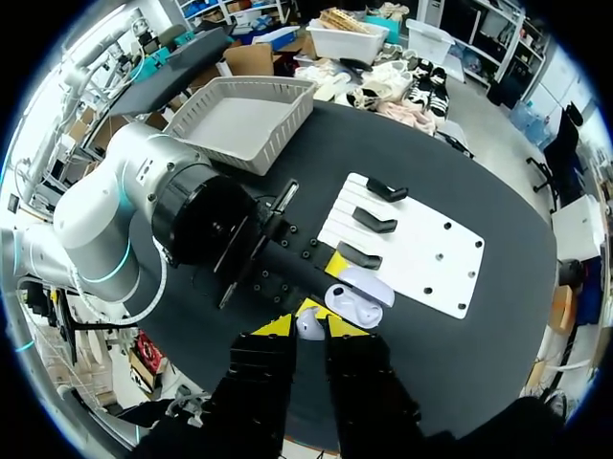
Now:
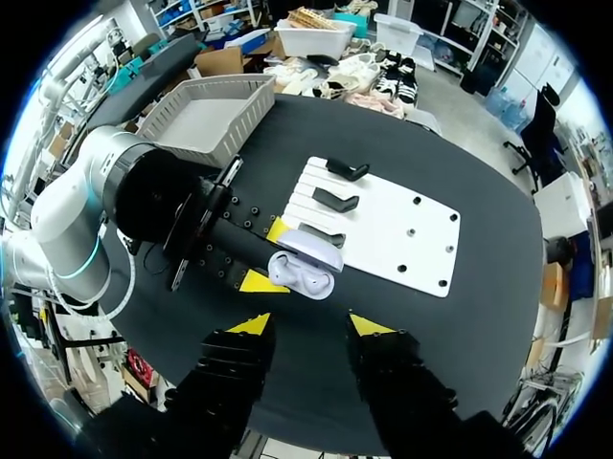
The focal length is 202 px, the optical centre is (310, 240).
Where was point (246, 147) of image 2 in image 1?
[284, 155]
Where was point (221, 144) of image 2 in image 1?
[262, 152]
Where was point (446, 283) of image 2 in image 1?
[465, 306]
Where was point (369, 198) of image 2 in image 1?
[405, 220]
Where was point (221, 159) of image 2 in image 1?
[259, 166]
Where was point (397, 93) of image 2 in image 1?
[429, 105]
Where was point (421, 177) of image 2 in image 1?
[453, 201]
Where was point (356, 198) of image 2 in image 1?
[395, 222]
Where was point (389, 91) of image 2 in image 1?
[421, 102]
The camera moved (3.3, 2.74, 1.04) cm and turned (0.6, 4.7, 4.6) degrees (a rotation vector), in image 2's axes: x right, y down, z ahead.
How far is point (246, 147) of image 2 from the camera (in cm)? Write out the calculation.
Match in image 1: (284, 155)
Lens distortion: too large to triangulate
Depth: about 36.5 cm
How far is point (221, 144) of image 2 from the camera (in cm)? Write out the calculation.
Match in image 1: (262, 152)
Lens distortion: too large to triangulate
Depth: about 29.8 cm
